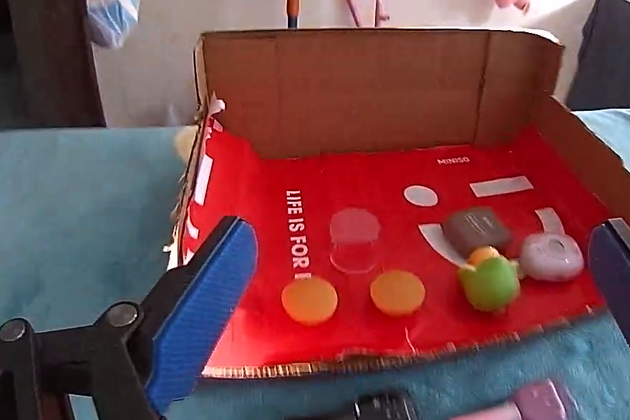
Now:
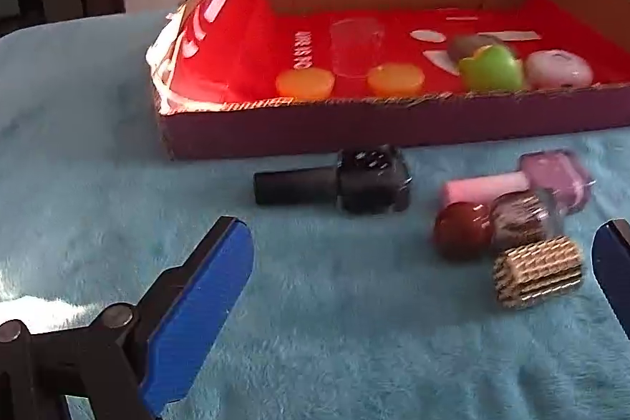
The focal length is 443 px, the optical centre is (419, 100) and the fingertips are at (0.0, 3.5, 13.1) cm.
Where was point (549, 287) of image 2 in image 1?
out of view
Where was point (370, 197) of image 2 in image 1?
out of view
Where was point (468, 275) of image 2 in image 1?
out of view
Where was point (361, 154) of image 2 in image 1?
[376, 402]
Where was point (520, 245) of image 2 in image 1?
out of view
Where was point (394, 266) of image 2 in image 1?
out of view
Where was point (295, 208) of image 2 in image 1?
out of view
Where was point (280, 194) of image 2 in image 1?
out of view
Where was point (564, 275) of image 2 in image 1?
out of view
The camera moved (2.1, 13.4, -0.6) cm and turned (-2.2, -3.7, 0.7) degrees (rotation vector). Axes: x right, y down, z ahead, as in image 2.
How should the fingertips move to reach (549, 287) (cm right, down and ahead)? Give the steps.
Same point in image 1: out of view, so can't triangulate
Depth by eye ~ 15.4 cm
Right of the camera ~ 5.0 cm
Down from the camera ~ 7.2 cm
Offset = (right, down, depth) - fingertips = (5.0, 7.2, 15.4) - (0.0, 3.5, 13.1) = (5.0, 3.7, 2.3) cm
Would closing now pinch that exact spot? no
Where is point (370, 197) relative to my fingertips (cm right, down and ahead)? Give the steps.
Same point in image 1: out of view, so can't triangulate
Depth by eye ~ 20.1 cm
Right of the camera = (x - centre x) * depth / focal length = (370 - 419) * 20.1 / 443 = -2.2 cm
Down from the camera = (y - centre y) * depth / focal length = (197 - 100) * 20.1 / 443 = 4.4 cm
Offset = (right, down, depth) - fingertips = (-2.2, 4.4, 20.1) - (0.0, 3.5, 13.1) = (-2.2, 0.9, 7.0) cm
Would closing now pinch that exact spot? no
